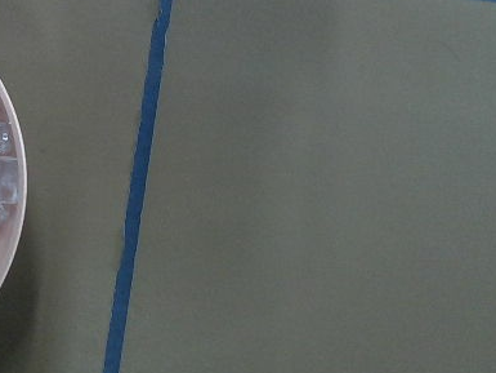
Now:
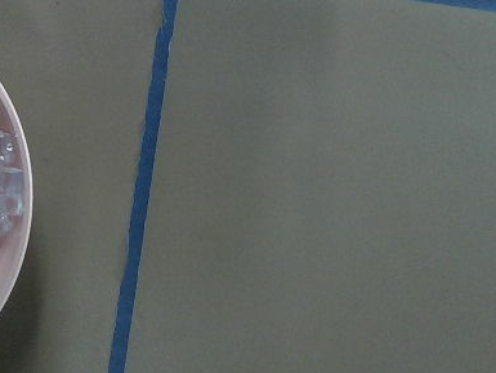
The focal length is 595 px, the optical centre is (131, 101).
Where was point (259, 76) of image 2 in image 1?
[256, 67]
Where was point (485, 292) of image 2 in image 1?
[482, 283]
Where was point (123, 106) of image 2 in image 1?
[119, 97]
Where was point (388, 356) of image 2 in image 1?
[385, 348]
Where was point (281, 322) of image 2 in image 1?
[277, 312]
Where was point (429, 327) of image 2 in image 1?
[426, 318]
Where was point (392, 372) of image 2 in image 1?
[389, 363]
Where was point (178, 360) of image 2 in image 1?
[174, 351]
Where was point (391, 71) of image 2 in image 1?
[388, 62]
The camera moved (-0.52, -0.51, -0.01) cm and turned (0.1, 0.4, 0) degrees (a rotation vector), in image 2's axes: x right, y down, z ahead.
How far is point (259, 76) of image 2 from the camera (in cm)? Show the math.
Match in image 1: (256, 67)
Lens distortion: small
Corrected for the turn = (256, 67) rotated by (-0.1, -0.4, 0) degrees = (252, 68)
Parallax in y = 68 − 76 = -8 px, too small to triangulate
Depth ≈ 38.2 cm
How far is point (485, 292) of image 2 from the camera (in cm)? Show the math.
Match in image 1: (482, 283)
Lens distortion: small
Corrected for the turn = (482, 283) rotated by (-0.1, -0.4, 0) degrees = (477, 283)
Parallax in y = 283 − 292 = -9 px, too small to triangulate
Depth ≈ 37.3 cm
